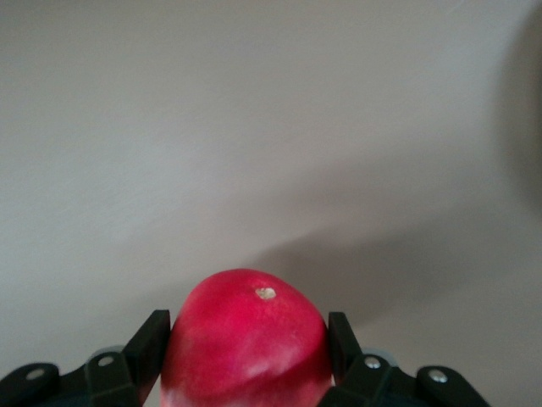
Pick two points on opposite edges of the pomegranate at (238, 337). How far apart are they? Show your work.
True size: about 6.7 cm
Opposite edges: (170, 337), (326, 337)
Size in pixels = 326 - 170 = 156 px
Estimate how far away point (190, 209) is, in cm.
25.3
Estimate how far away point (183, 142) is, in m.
0.248
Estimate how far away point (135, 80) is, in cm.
24.4
